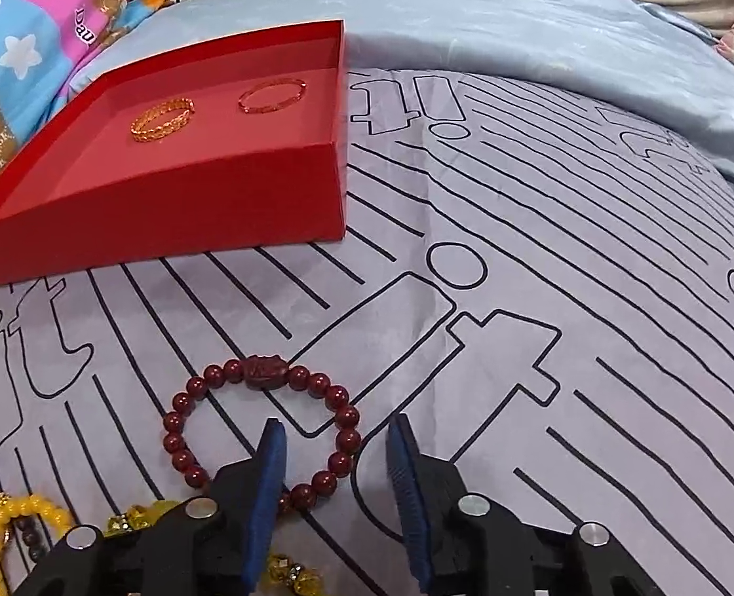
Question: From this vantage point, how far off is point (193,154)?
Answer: 0.245 m

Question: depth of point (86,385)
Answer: 0.139 m

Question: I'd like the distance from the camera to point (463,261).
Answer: 0.170 m

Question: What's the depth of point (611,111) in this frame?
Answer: 0.279 m

